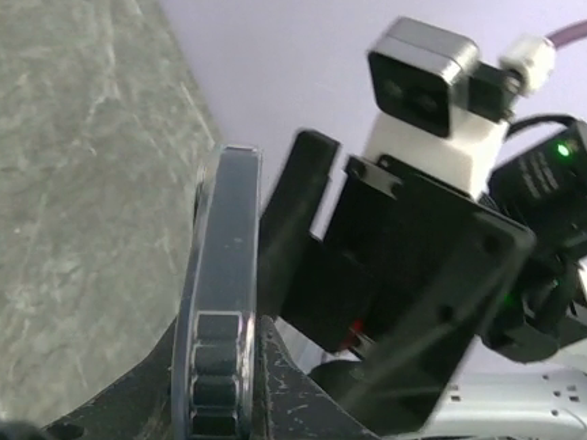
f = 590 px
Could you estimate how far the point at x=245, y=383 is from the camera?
83 mm.

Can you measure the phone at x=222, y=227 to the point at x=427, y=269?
184 mm.

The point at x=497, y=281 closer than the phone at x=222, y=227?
No.

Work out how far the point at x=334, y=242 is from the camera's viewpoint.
287 mm.

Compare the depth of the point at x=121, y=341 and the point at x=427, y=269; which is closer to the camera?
The point at x=427, y=269.

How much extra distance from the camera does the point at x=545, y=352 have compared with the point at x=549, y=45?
106 mm.

